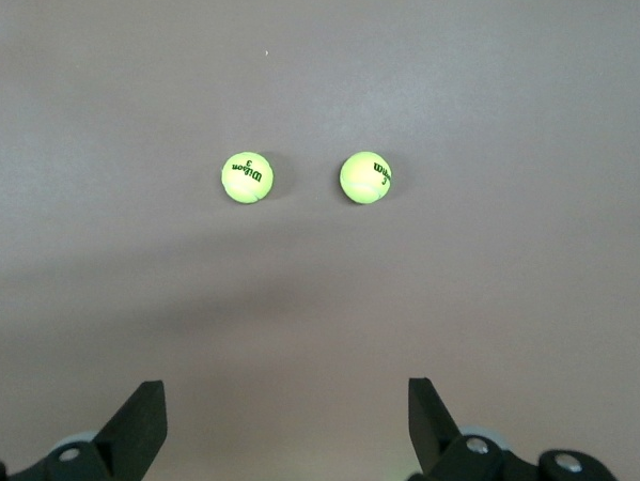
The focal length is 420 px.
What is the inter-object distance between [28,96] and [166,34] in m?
0.22

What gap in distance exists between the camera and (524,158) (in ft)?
1.91

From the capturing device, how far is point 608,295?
620 mm

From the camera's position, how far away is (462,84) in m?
0.56

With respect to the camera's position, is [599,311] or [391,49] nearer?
[391,49]

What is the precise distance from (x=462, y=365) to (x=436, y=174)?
29.6cm

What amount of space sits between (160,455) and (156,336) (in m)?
0.21

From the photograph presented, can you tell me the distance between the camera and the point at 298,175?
0.59 meters

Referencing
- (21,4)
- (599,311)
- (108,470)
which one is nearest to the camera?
(108,470)

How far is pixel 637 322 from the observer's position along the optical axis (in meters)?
0.63

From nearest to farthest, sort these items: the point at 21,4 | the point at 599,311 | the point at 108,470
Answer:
the point at 108,470
the point at 21,4
the point at 599,311

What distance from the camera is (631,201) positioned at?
59.4 cm

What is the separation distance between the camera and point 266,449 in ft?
2.20

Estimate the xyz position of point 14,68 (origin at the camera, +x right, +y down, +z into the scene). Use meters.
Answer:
(-0.425, -0.239, 0.561)

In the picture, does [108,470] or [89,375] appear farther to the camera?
[89,375]

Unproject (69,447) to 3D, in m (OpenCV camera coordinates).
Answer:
(-0.065, 0.054, 0.106)

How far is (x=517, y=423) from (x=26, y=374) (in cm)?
78.6

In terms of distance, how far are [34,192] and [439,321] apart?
0.63 meters

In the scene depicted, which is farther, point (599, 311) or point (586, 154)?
point (599, 311)

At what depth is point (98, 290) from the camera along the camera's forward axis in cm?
62.0

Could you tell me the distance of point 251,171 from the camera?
20.81 inches

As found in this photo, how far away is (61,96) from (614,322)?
87.5 centimetres

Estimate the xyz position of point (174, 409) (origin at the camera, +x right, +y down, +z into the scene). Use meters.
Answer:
(-0.232, 0.271, 0.657)
